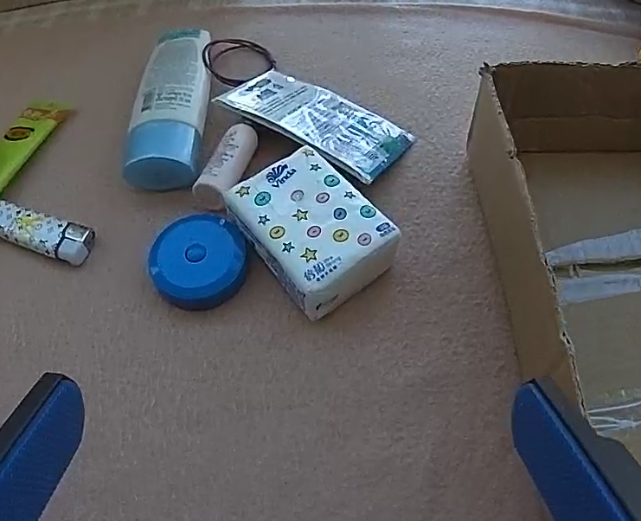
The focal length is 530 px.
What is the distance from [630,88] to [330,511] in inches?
10.66

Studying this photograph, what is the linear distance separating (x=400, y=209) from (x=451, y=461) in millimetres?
134

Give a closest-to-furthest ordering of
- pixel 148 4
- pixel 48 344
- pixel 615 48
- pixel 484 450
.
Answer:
pixel 484 450
pixel 48 344
pixel 615 48
pixel 148 4

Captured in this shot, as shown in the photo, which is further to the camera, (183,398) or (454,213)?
(454,213)

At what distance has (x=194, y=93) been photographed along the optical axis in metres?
0.31

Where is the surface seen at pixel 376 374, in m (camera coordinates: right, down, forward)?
(0.025, 0.051, 0.235)

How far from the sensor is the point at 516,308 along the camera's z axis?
0.754 ft

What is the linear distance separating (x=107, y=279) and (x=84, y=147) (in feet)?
0.35

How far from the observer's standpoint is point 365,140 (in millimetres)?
295

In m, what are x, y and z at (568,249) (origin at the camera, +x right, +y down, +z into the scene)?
(0.130, -0.004, 0.258)

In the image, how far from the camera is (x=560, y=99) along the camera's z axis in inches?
10.44

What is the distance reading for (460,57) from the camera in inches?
13.79

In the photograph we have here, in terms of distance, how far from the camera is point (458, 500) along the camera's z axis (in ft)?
0.67

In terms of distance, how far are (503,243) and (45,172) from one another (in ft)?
0.91

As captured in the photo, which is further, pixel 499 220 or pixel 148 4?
pixel 148 4

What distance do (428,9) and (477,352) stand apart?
0.28 meters

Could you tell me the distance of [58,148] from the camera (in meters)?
0.32

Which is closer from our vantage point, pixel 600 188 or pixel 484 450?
pixel 484 450

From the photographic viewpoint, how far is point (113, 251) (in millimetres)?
275

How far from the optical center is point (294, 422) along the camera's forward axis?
8.85 inches

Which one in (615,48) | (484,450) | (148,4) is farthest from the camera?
(148,4)

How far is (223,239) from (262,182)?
3.4cm

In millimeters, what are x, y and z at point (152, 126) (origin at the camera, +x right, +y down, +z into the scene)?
(-95, -75, 285)
